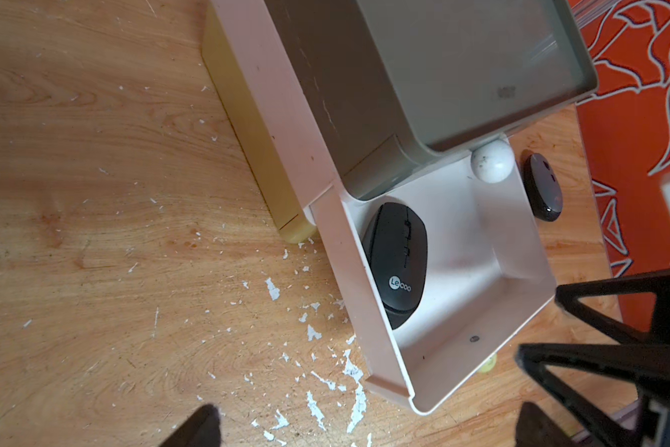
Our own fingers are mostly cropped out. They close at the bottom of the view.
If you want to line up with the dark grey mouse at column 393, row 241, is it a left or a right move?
Right.
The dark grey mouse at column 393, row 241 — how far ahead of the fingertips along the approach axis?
0.176 meters.
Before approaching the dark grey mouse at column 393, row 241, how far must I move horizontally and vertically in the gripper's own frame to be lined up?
0.022 meters to the right, 0.041 meters down.
